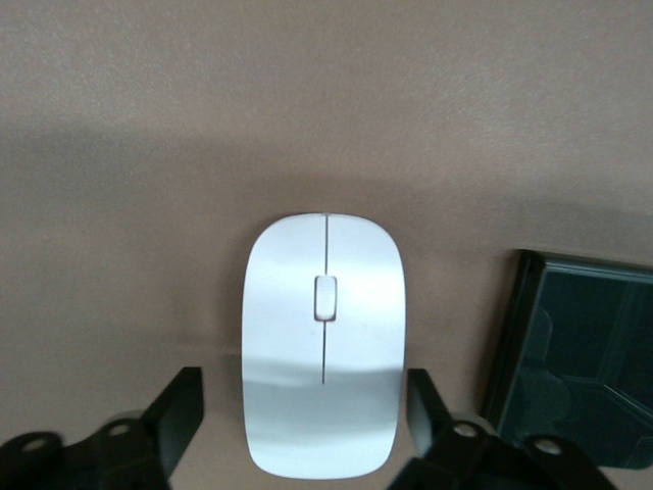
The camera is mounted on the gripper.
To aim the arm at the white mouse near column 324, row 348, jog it 0.009 meters right and 0.032 meters up.
